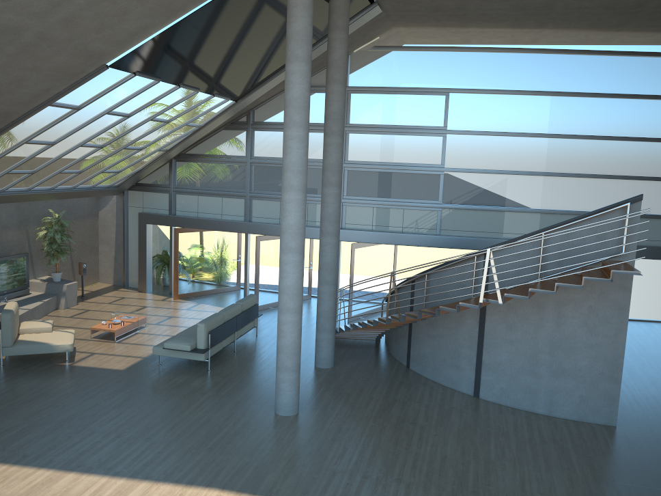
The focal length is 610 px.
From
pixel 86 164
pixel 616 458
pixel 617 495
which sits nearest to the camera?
pixel 617 495

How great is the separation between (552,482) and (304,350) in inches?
239

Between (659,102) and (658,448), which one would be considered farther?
(659,102)

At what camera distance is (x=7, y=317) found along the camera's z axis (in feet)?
35.5

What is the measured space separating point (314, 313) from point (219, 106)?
5.69 m

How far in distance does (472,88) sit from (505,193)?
2.60 metres

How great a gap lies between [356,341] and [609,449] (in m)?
5.96

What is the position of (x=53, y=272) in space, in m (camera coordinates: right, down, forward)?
(-7.01, 0.63, 15.37)

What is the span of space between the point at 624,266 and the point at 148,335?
9.58 meters

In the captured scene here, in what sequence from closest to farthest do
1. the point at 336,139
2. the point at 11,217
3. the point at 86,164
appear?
the point at 336,139, the point at 86,164, the point at 11,217

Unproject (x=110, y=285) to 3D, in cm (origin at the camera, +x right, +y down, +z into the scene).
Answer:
(-657, 111, 1813)

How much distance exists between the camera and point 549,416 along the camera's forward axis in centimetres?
977

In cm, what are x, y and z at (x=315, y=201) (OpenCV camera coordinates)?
(-39, -117, 1540)

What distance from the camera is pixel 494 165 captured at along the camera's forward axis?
14.4 meters

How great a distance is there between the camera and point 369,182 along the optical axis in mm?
15006

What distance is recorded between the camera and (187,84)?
1165 centimetres

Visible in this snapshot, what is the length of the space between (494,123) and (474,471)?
8.91 m

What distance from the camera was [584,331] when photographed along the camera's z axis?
30.9 feet

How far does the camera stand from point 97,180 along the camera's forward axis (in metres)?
15.5

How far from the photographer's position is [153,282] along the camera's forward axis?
739 inches

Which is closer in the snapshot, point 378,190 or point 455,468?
point 455,468

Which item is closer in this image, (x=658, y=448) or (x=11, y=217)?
(x=658, y=448)

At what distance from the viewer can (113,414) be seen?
30.1ft
